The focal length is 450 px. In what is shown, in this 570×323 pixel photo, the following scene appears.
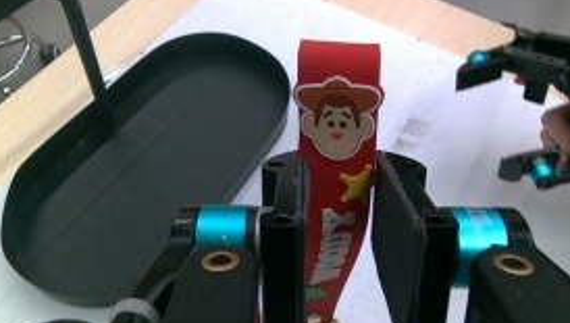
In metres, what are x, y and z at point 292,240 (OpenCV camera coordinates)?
(0.001, 0.014, 0.078)

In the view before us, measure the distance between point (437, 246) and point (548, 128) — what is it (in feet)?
1.144

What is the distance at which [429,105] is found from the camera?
1.577 feet

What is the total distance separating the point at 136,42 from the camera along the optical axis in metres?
0.524

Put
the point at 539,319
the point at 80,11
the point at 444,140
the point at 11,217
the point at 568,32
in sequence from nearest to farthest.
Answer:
the point at 539,319
the point at 80,11
the point at 11,217
the point at 444,140
the point at 568,32

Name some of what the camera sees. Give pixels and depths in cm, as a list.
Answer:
- red strap (331, 190): 11.1 cm

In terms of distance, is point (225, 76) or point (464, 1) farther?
point (464, 1)

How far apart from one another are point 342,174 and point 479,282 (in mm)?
47

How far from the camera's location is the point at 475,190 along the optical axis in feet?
1.394

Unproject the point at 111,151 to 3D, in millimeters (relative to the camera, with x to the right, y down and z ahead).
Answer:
(-159, -9, 418)

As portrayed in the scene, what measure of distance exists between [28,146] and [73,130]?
0.217 ft

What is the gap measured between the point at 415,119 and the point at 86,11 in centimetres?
128.3

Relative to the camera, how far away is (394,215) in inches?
3.53

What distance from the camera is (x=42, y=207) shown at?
0.381 metres

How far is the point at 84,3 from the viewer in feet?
4.728

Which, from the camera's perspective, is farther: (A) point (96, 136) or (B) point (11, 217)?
(A) point (96, 136)

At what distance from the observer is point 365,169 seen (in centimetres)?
10.8

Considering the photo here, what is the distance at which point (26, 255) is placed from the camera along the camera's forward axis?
14.00 inches
